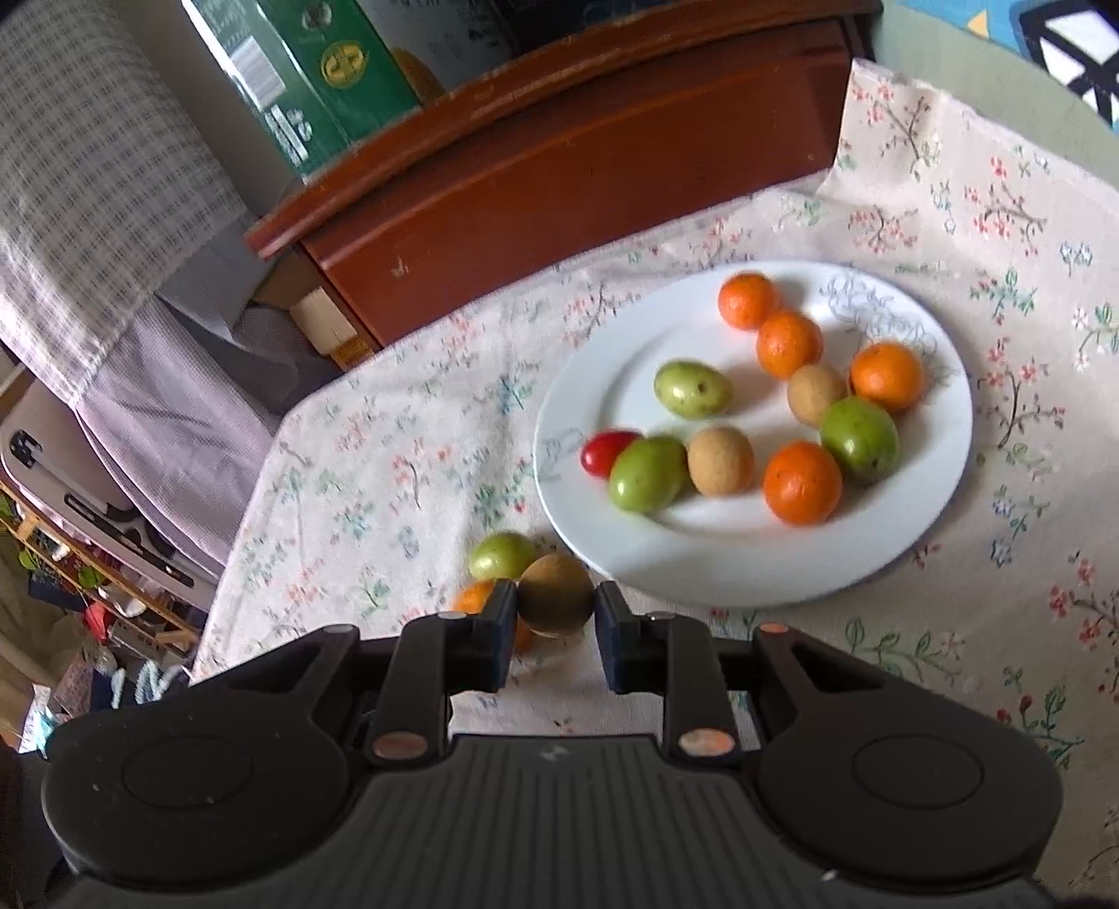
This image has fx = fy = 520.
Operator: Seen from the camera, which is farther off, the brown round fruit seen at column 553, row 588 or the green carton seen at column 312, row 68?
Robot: the green carton
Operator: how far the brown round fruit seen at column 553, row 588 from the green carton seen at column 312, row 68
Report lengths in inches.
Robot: 13.7 in
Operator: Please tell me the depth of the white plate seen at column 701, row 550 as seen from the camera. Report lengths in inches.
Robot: 7.4 in
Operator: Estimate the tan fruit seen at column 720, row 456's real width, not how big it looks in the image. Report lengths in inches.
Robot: 1.0 in
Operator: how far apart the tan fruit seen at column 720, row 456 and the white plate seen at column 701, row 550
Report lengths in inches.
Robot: 1.4 in
